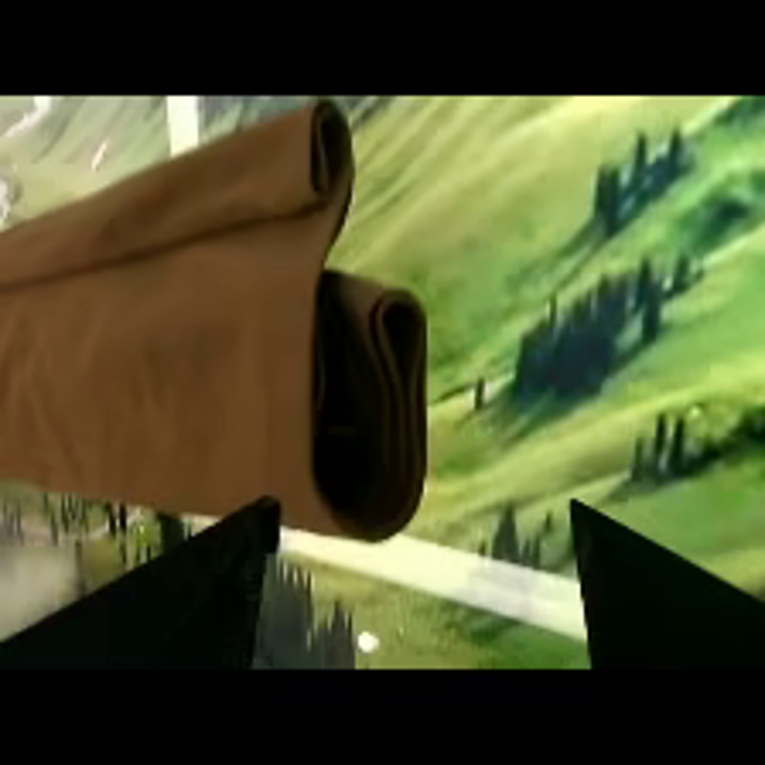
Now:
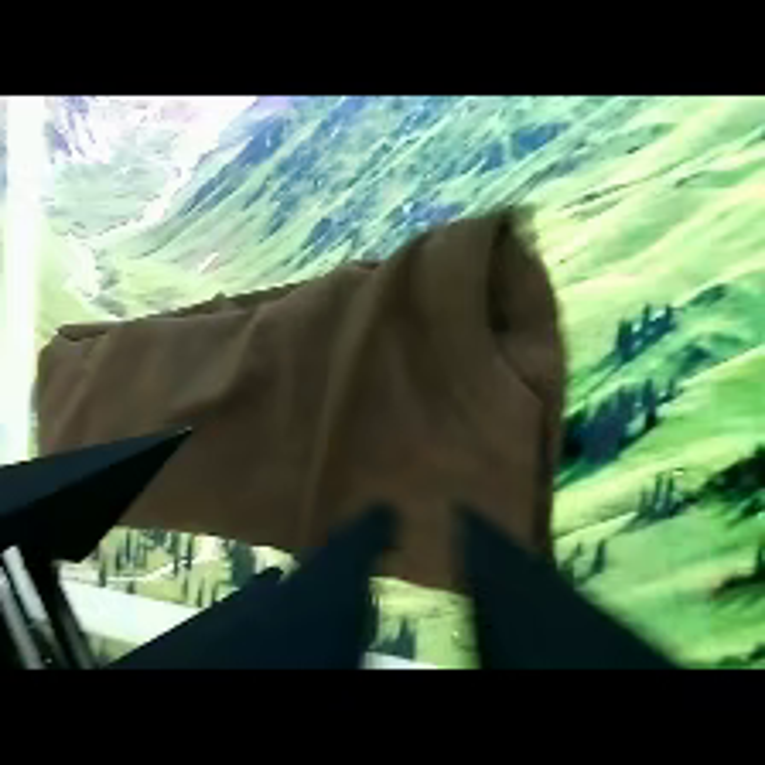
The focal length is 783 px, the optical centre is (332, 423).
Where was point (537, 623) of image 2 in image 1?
on the gripper
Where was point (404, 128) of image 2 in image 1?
out of view
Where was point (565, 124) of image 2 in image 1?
out of view
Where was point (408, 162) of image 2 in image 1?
out of view
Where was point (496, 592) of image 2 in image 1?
on the gripper
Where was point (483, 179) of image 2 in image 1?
out of view
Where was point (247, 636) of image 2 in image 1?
on the gripper
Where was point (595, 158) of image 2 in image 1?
out of view
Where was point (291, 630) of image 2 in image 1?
on the gripper
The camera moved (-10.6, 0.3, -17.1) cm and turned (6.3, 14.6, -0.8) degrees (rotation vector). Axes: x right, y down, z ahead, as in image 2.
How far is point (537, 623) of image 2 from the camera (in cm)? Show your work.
Same point in image 1: it moves with the camera, so can't triangulate
Depth by eye ≈ 11.0 cm
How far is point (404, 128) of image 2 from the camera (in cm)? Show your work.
Same point in image 1: out of view, so can't triangulate
Depth by eye ≈ 43.2 cm
